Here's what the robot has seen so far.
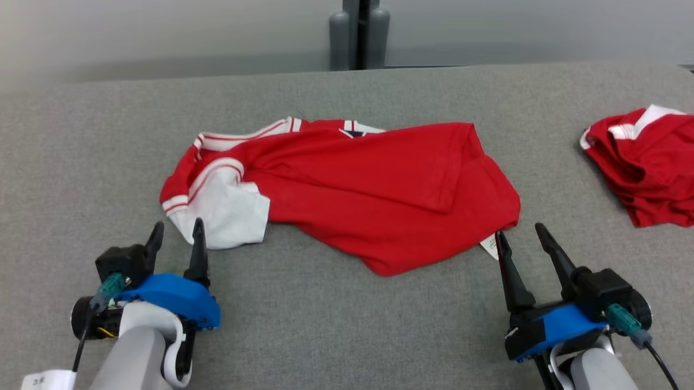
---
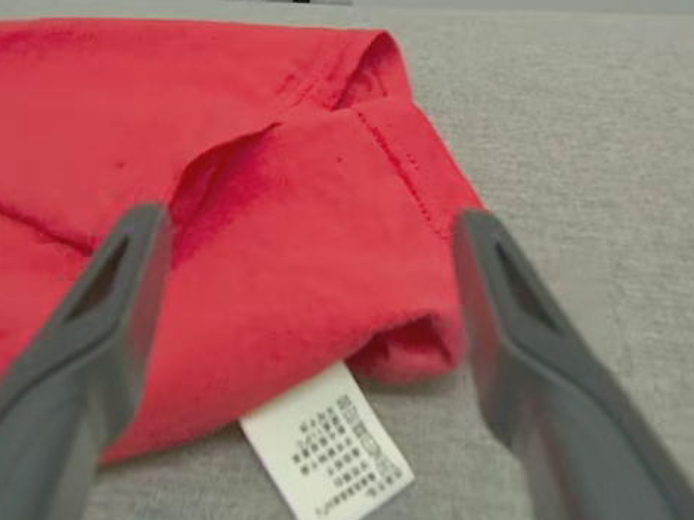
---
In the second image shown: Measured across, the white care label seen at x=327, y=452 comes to 2.5cm.
